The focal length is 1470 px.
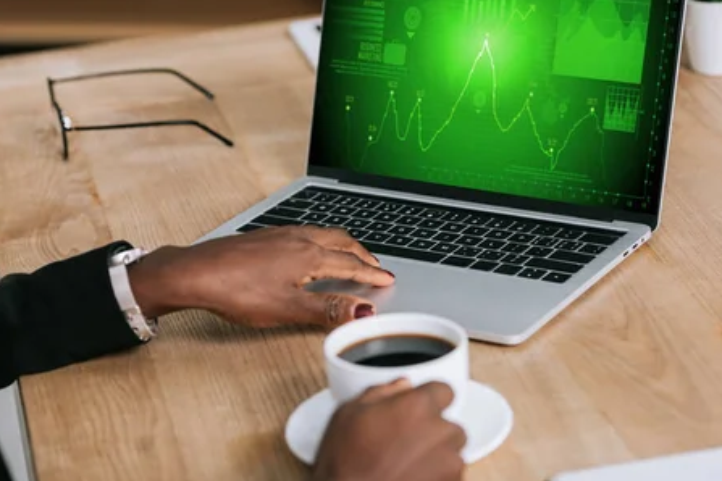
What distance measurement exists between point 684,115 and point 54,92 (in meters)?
0.75

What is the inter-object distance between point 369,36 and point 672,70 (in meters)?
0.30

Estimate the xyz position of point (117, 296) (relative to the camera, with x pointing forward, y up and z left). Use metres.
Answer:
(1.19, -0.05, 0.20)

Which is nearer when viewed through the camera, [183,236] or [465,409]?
[465,409]

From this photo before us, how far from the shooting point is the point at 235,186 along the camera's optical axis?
1499 millimetres

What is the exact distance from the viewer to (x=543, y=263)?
1255 millimetres

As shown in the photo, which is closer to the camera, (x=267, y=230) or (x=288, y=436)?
(x=288, y=436)

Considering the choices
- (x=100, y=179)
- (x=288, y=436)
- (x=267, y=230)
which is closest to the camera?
(x=288, y=436)

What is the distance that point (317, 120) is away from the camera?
1.47m

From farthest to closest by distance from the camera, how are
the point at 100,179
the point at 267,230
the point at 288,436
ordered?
the point at 100,179, the point at 267,230, the point at 288,436

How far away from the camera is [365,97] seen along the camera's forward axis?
4.75 feet

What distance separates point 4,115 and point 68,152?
17 cm

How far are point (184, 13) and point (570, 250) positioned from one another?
2.42 metres

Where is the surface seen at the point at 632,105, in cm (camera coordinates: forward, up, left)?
(133, 12, -25)

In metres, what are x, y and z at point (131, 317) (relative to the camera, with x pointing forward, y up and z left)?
(1.18, -0.06, 0.18)

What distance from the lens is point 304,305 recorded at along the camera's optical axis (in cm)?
118

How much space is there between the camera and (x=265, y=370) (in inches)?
45.0

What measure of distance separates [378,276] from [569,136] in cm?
25

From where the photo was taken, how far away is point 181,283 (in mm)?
1195

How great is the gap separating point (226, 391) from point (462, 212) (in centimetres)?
36

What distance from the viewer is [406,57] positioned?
1.42 metres

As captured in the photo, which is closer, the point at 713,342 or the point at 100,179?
the point at 713,342

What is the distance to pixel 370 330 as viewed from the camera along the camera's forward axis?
104 cm
